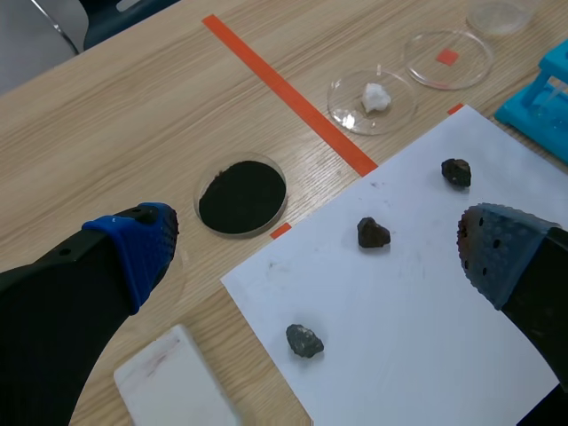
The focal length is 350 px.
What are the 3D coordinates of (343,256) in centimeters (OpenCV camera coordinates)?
(4.8, 3.1, 29.8)

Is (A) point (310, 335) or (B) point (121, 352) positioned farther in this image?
(B) point (121, 352)

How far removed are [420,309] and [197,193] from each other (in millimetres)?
226

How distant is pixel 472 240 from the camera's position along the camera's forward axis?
0.101 meters

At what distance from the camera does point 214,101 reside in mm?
399

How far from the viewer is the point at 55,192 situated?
0.366m

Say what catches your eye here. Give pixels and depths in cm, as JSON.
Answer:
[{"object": "white paper sheet", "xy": [416, 327], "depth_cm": 26.5}]

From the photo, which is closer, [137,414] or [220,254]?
[137,414]

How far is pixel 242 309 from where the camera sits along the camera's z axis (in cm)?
28.7

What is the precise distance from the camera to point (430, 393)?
244 mm

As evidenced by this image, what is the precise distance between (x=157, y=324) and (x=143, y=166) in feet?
0.556

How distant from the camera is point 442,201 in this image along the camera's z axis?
31.0 centimetres

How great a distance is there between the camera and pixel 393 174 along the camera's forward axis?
328mm

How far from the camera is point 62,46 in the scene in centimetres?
86.9

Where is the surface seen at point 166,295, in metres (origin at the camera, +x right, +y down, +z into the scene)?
(-0.104, 0.065, 0.300)

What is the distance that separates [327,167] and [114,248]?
0.275 metres

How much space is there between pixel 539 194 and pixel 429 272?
0.407 ft

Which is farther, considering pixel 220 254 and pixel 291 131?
pixel 291 131
